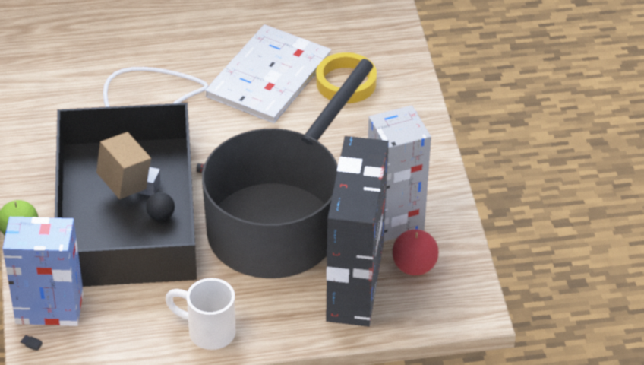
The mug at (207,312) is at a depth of 2.43 m.
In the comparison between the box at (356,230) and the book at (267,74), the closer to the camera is the box.
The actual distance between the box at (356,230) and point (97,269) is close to 0.41 m.
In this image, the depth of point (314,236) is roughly 2.55 m.
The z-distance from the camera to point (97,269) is 2.54 m.
